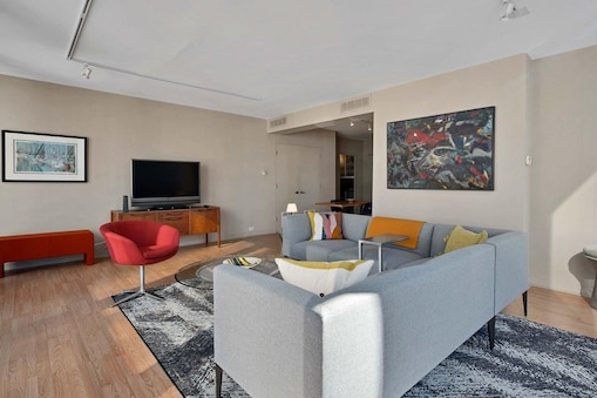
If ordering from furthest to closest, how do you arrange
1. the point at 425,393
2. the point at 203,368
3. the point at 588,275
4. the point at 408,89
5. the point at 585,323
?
the point at 408,89, the point at 588,275, the point at 585,323, the point at 203,368, the point at 425,393

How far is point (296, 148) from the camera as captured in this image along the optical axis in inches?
306

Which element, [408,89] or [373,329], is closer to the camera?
[373,329]

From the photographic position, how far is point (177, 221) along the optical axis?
555 centimetres

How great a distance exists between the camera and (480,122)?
3.58 m

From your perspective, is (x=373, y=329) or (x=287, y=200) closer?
(x=373, y=329)

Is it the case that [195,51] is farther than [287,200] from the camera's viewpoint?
No

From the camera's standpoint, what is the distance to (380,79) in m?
4.25

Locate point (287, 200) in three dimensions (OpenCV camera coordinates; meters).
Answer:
(-0.23, 0.01, 7.71)

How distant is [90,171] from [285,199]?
3.89 metres

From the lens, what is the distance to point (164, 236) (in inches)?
154

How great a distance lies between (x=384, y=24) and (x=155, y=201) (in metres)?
4.69

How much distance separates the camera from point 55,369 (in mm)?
2237

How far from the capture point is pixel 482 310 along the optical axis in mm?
1983

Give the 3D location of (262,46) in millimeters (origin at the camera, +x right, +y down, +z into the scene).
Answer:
(-377, -1645, 3327)

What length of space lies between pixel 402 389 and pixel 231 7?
9.57 feet

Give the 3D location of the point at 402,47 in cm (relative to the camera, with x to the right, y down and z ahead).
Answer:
(113, -163, 322)

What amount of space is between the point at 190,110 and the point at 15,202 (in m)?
2.96

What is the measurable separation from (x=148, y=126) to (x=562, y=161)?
620cm

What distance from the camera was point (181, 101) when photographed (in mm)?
5802

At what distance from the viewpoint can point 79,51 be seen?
11.8 feet

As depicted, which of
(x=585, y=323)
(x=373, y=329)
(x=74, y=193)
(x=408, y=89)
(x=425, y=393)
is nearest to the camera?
(x=373, y=329)

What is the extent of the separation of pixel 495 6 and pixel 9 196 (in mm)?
6293
